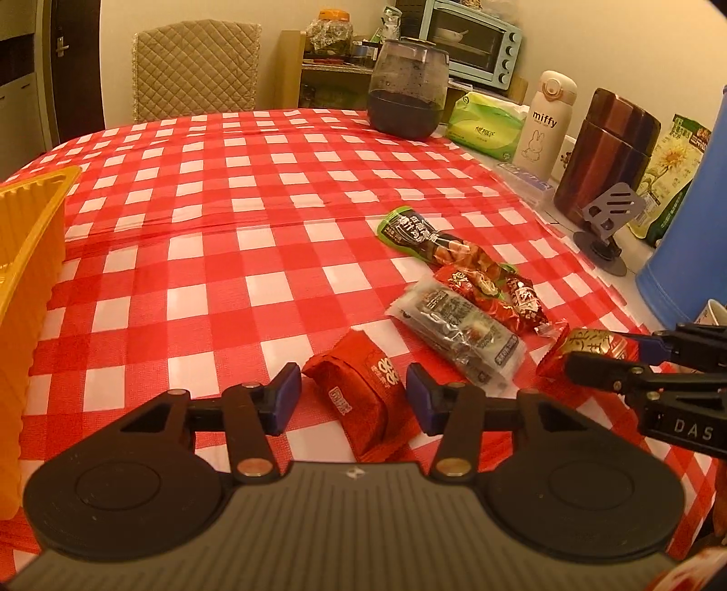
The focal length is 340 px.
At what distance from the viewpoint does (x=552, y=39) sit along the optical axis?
33.37 inches

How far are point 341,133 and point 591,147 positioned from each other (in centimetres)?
36.4

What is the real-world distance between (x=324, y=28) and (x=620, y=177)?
3.470 feet

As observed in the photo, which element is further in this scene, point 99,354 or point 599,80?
point 599,80

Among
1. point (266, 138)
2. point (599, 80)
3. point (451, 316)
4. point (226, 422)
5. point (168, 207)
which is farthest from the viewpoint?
point (599, 80)

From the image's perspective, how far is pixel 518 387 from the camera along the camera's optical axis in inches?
7.38

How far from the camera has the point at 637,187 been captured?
0.336 meters

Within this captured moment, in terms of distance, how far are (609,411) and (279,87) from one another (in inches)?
51.87

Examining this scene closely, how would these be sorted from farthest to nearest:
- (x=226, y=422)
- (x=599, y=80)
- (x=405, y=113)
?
(x=599, y=80)
(x=405, y=113)
(x=226, y=422)

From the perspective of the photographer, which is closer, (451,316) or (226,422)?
(226,422)

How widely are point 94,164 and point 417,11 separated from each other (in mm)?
1143

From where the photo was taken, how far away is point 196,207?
27.7 centimetres

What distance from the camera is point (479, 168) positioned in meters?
0.434

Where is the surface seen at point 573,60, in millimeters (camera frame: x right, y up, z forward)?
(776, 800, 802)

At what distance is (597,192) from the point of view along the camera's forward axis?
0.362 meters

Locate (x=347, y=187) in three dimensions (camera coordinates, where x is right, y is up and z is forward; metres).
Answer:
(-0.007, 0.103, 0.341)

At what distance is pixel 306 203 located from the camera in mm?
303

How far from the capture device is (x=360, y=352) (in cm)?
15.5

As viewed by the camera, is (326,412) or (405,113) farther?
(405,113)

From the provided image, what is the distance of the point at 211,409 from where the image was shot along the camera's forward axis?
0.087 m

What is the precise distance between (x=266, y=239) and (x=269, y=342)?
0.322 ft

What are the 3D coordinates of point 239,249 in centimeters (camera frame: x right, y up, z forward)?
(-8.6, 2.8, 24.4)

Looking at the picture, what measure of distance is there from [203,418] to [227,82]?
1153 millimetres
